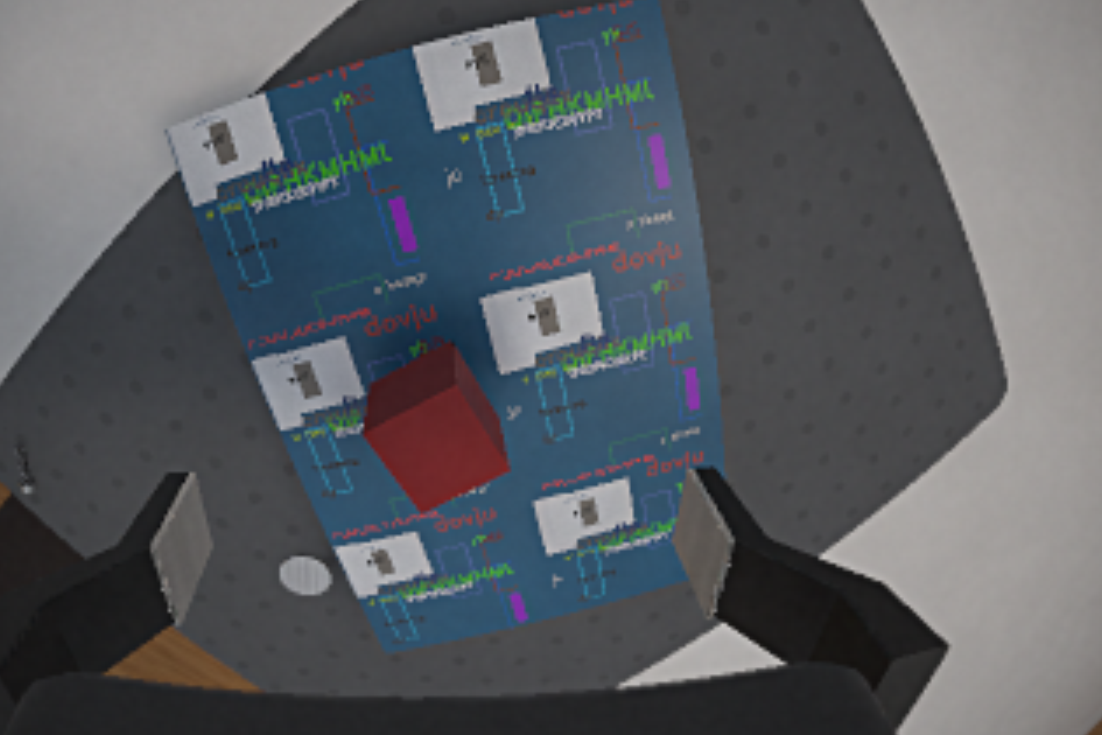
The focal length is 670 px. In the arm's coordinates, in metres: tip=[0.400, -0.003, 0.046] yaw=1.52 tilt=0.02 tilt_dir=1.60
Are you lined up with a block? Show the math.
Block: pixel (435, 428)
Spot straight below the gripper: (437, 423)
Offset right in the image ≈ -0.001 m
Offset up in the image ≈ -0.002 m
Image right, in the arm's axes = (cos(yaw), sin(yaw)) = (cos(1.52), sin(1.52)) = (0.051, 0.999)
Image up, in the arm's axes = (-sin(yaw), cos(yaw)) = (-0.999, 0.051)
Move = offset right * image right + offset up * image up = -0.001 * (0.051, 0.999) + (-0.002) * (-0.999, 0.051) = (0.002, -0.001) m
Goal = tip + move = (0.400, -0.003) + (0.002, -0.001) = (0.402, -0.004) m
Distance to move = sqrt(0.002^2 + (-0.001)^2) = 0.002 m
Lined up (within 0.02 m)? 0.002 < 0.02, so yes
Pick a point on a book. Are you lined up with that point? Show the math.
Book: pixel (498, 257)
Spot straight below the gripper: (437, 423)
Offset right in the image ≈ 0.019 m
Offset up in the image ≈ 0.038 m
Image right, in the arm's axes = (cos(yaw), sin(yaw)) = (cos(1.52), sin(1.52)) = (0.051, 0.999)
Image up, in the arm's axes = (-sin(yaw), cos(yaw)) = (-0.999, 0.051)
Move = offset right * image right + offset up * image up = 0.019 * (0.051, 0.999) + 0.038 * (-0.999, 0.051) = (-0.037, 0.021) m
Goal = tip + move = (0.400, -0.003) + (-0.037, 0.021) = (0.363, 0.018) m
Distance to move = sqrt((-0.037)^2 + 0.021^2) = 0.043 m
Lined up (within 0.02 m)? 0.043 >= 0.02, so no
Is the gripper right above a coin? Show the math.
Coin: pixel (306, 575)
Spot straight below the gripper: (437, 423)
Offset right in the image ≈ -0.055 m
Offset up in the image ≈ -0.098 m
Image right, in the arm's axes = (cos(yaw), sin(yaw)) = (cos(1.52), sin(1.52)) = (0.051, 0.999)
Image up, in the arm's axes = (-sin(yaw), cos(yaw)) = (-0.999, 0.051)
Move = offset right * image right + offset up * image up = -0.055 * (0.051, 0.999) + (-0.098) * (-0.999, 0.051) = (0.095, -0.060) m
Goal = tip + move = (0.400, -0.003) + (0.095, -0.060) = (0.495, -0.063) m
Distance to move = sqrt(0.095^2 + (-0.060)^2) = 0.112 m
Lined up (within 0.02 m)? 0.112 >= 0.02, so no
